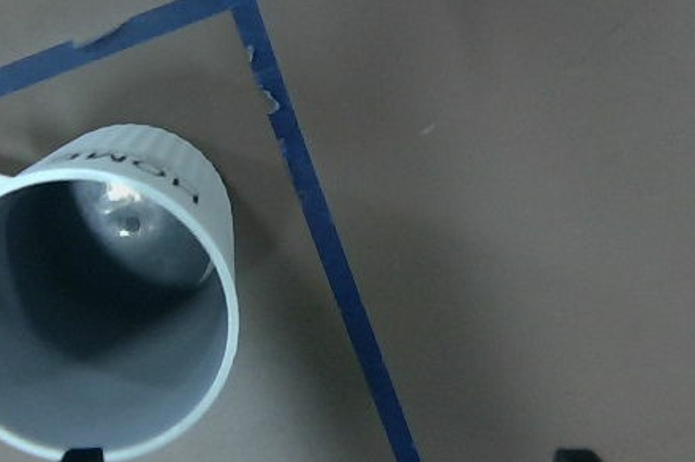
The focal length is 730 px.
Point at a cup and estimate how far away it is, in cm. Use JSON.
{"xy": [70, 280], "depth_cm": 25.3}
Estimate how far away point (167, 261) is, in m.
0.258
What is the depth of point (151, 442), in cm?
20.4
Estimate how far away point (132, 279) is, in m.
0.259
